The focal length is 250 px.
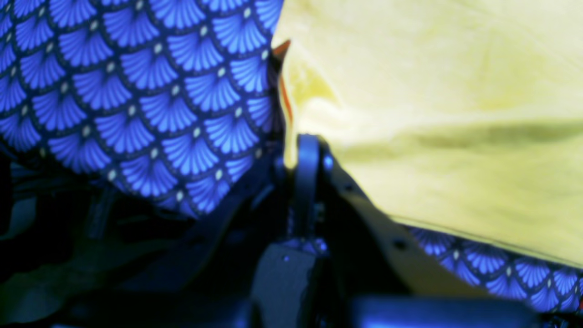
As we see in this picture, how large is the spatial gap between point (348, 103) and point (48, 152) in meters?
0.174

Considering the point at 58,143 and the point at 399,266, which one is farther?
the point at 58,143

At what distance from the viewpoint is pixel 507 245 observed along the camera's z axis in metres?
0.159

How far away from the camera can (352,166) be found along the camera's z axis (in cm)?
14.2

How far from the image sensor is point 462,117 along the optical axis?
0.146m

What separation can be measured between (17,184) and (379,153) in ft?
0.693

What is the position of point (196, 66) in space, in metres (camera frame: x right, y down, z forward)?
(-0.059, -0.059, 0.146)

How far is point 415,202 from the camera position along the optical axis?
14.6 cm

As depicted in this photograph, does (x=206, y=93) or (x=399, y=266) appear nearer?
(x=399, y=266)

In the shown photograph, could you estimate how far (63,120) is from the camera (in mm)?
139

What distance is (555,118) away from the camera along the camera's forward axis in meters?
0.146

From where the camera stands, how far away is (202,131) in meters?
0.147

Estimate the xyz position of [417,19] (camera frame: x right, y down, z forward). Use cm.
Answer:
(7.7, -9.3, 15.6)

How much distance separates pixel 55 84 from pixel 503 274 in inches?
11.71

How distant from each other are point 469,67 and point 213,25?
0.159 meters

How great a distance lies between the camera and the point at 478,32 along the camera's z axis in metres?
0.158

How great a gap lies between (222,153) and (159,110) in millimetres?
44

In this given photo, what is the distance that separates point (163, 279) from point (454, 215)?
0.512ft

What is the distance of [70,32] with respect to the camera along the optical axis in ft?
0.458

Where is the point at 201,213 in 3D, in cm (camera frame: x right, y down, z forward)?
(-5.6, 2.8, 14.6)

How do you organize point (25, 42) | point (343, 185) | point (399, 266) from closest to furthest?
point (399, 266) < point (343, 185) < point (25, 42)

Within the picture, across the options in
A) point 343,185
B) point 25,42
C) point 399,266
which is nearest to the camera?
point 399,266

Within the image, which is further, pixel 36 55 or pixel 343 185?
pixel 36 55
